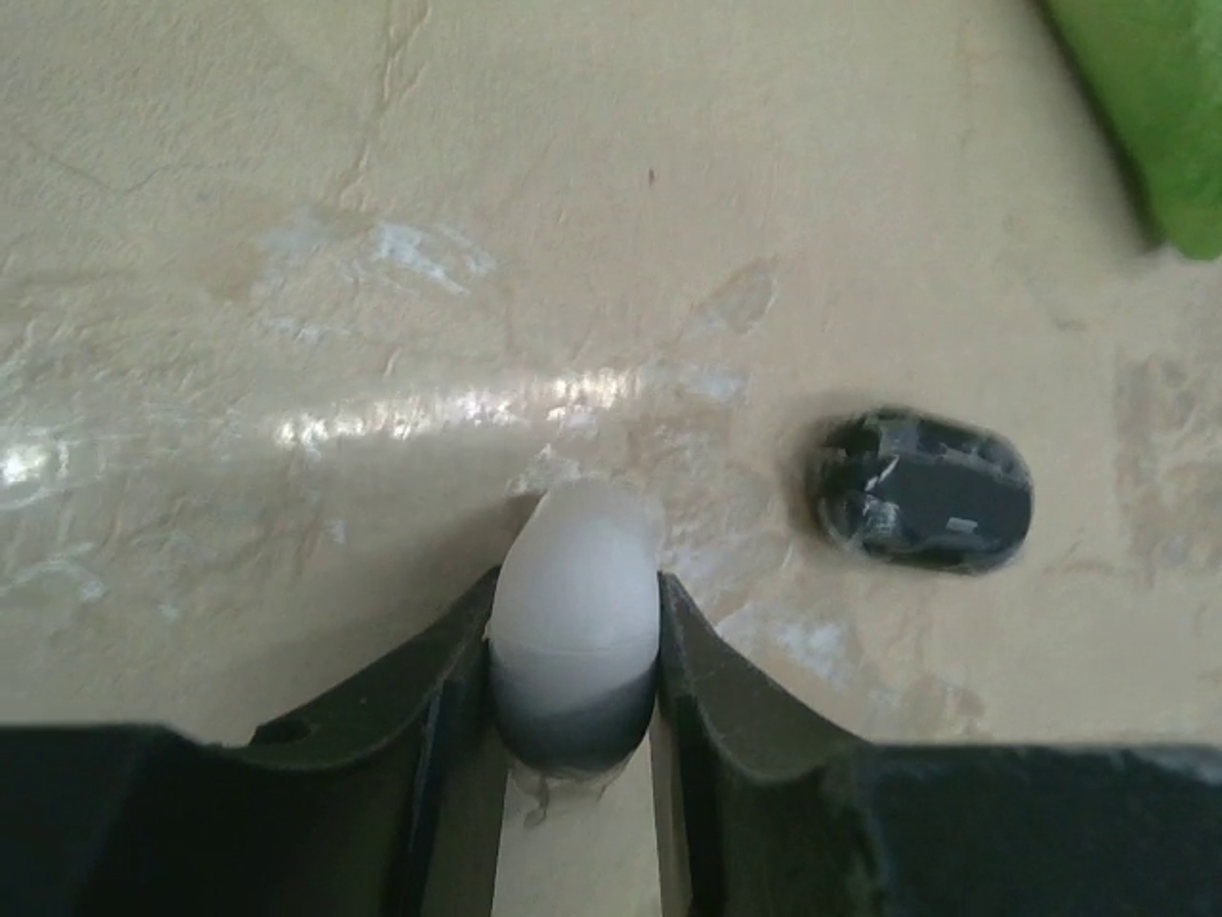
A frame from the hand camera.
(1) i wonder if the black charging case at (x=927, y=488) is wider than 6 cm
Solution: no
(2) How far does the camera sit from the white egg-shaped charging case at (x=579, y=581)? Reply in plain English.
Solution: The distance from the camera to the white egg-shaped charging case at (x=579, y=581) comes out to 10.2 cm.
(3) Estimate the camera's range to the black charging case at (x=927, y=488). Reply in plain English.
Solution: The camera is separated from the black charging case at (x=927, y=488) by 17.6 cm.
